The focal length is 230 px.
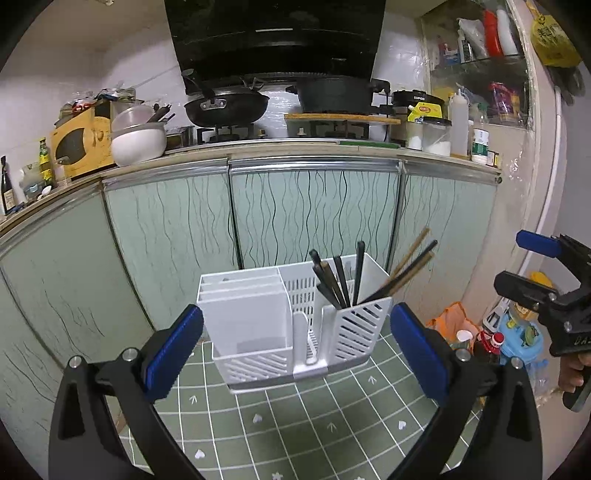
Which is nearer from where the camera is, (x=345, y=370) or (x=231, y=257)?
(x=345, y=370)

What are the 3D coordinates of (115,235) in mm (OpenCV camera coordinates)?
(-610, -31, 591)

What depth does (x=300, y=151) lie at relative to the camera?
1.702 feet

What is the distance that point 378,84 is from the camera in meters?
0.609

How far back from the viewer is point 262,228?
607 mm

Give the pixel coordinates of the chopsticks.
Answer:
(338, 283)

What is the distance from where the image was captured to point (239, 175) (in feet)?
1.771

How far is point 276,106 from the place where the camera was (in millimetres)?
944

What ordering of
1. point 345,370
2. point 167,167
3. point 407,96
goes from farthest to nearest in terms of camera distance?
1. point 407,96
2. point 167,167
3. point 345,370

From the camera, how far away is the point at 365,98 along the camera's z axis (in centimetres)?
65.7

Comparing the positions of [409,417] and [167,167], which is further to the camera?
[167,167]

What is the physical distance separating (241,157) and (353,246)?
392 mm

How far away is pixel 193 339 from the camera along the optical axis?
0.308 ft

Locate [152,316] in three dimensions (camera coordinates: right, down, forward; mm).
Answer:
(-584, 291, 762)

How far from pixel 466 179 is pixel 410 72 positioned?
77.0 cm

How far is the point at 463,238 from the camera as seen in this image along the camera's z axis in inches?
24.67

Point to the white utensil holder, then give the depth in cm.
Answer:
(259, 332), 26.7 cm

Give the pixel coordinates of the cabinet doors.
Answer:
(314,218)

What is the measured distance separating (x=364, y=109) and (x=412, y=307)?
741 millimetres

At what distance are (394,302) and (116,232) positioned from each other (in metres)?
0.988

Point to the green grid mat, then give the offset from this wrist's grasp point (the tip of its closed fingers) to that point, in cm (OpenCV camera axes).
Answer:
[296, 417], offset (0.1, 21.9, 13.2)
